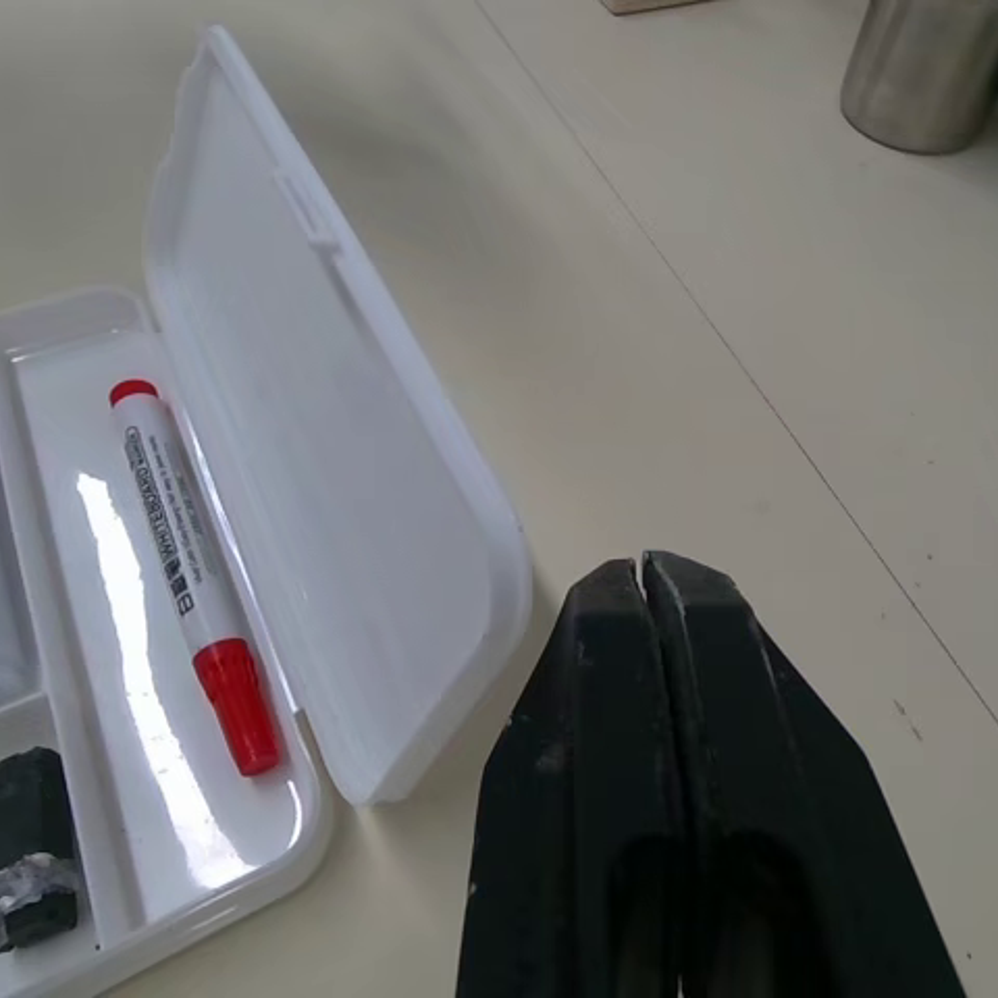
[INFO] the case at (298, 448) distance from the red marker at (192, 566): 56 millimetres.
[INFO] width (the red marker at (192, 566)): 16 millimetres.
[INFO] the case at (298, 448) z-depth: 217 millimetres.
